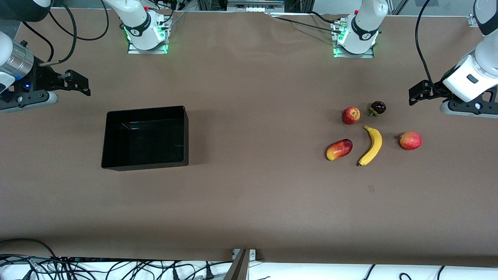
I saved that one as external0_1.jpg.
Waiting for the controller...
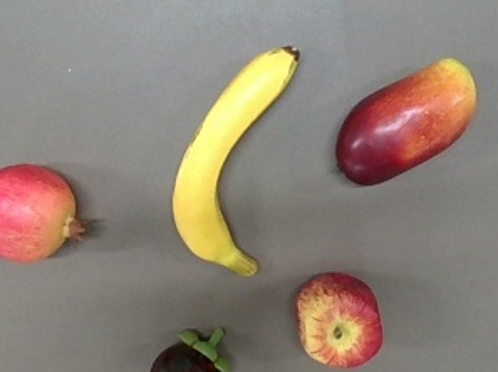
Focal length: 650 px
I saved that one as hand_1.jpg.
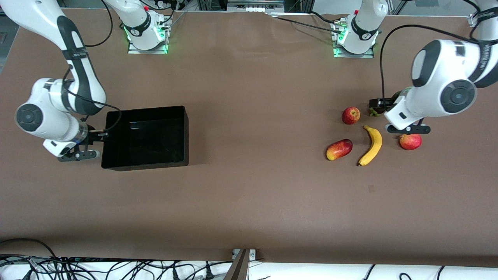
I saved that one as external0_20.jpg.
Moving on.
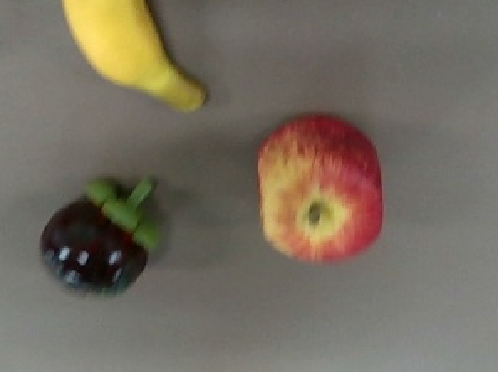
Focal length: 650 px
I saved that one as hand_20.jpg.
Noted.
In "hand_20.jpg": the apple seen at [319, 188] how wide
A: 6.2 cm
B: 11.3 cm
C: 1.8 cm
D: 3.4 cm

A

